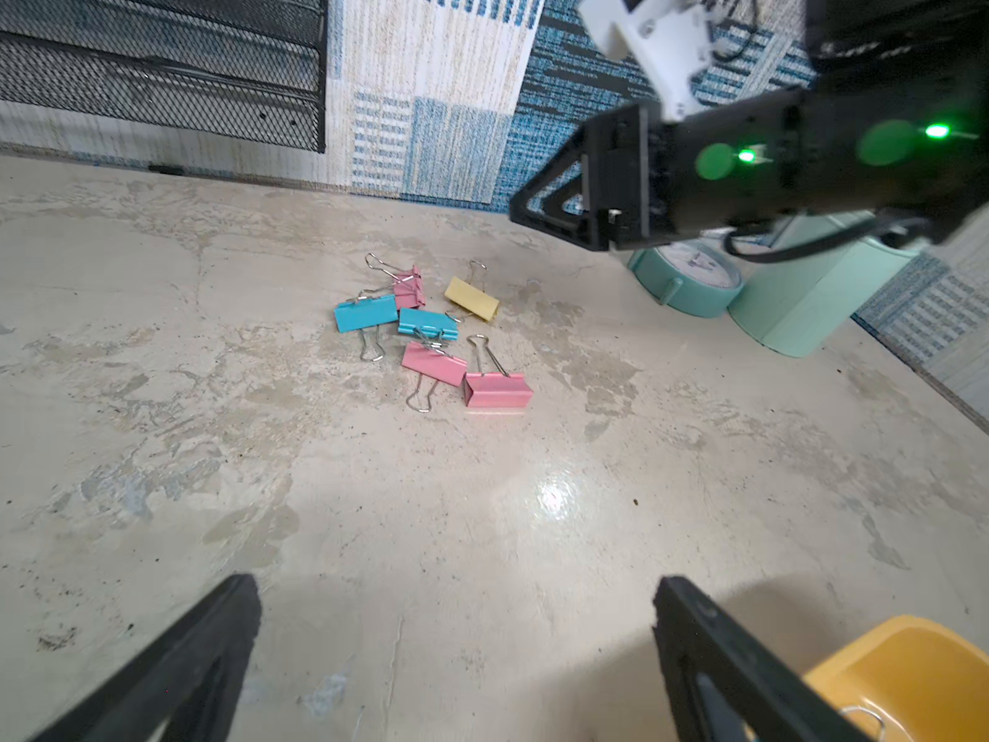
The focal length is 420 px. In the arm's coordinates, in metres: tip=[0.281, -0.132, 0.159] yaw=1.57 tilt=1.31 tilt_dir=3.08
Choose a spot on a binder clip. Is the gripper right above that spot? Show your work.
Binder clip: at (489, 390)
Where the gripper would land: (387, 720)
Gap right in the image ≈ 0.051 m
Gap up in the image ≈ 0.183 m
Image right, in the arm's axes = (cos(yaw), sin(yaw)) = (cos(1.57), sin(1.57)) = (0.001, 1.000)
Image up, in the arm's axes = (-sin(yaw), cos(yaw)) = (-1.000, 0.001)
Move = gap right * image right + gap up * image up = 0.051 * (0.001, 1.000) + 0.183 * (-1.000, 0.001) = (-0.183, 0.051) m
Goal = tip + move = (0.281, -0.132) + (-0.183, 0.051) = (0.098, -0.081) m
Length of the move = sqrt((-0.183)^2 + 0.051^2) = 0.190 m
Lined up (within 0.02 m)? 0.190 >= 0.02, so no
